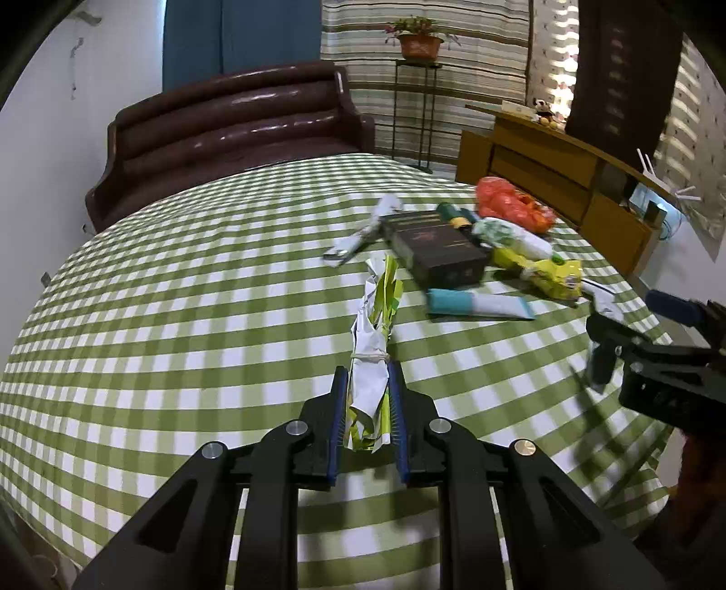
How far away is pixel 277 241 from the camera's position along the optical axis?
0.827 ft

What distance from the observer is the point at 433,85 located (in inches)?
57.67

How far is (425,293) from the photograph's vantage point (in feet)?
0.664

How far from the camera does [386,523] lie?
95 mm

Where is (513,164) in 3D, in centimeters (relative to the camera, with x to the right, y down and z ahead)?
(82.3, -78.7, 125.7)

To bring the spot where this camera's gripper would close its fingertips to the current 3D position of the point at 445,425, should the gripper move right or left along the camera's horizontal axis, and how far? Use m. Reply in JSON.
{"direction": "right", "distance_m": 0.024}

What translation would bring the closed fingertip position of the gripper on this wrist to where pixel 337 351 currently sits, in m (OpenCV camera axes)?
(-0.018, -0.007, 0.035)

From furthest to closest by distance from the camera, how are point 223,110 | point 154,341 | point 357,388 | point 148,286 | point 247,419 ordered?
point 223,110 → point 148,286 → point 154,341 → point 247,419 → point 357,388

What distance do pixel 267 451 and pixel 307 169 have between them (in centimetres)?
50.1

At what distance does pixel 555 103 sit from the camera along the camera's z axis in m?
1.180

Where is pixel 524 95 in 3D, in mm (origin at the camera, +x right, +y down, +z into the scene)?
(1177, -1565, 1373)

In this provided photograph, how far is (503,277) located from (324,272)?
0.499 feet

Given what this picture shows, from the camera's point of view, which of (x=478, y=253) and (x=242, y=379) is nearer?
(x=242, y=379)

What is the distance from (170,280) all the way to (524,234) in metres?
0.322

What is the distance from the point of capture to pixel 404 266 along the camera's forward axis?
0.224 meters

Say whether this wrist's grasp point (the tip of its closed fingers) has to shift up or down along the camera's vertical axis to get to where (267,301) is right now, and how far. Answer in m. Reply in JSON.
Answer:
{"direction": "up", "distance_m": 0.037}

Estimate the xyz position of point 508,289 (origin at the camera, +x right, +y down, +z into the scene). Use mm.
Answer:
(117, -12, 209)

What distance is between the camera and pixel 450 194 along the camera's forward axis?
0.334 metres

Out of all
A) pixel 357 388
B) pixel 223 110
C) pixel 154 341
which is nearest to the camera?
pixel 357 388

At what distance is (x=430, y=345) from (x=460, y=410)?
0.046m

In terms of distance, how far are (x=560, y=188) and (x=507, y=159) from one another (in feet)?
1.263

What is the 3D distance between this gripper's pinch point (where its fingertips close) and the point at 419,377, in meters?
0.038

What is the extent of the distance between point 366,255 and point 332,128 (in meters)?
1.926

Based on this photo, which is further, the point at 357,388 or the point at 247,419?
the point at 247,419

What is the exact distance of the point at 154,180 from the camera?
130.6cm

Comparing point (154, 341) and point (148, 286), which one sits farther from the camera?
point (148, 286)

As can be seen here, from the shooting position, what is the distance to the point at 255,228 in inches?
10.64
